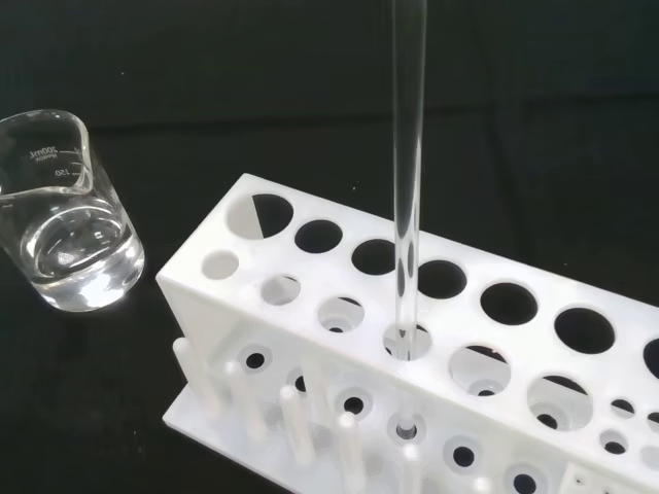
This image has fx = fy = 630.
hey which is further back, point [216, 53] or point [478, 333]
Point [216, 53] sits farther back.
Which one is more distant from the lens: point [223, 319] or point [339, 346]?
Looks like point [223, 319].
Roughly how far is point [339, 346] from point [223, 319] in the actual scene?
roughly 0.092 m
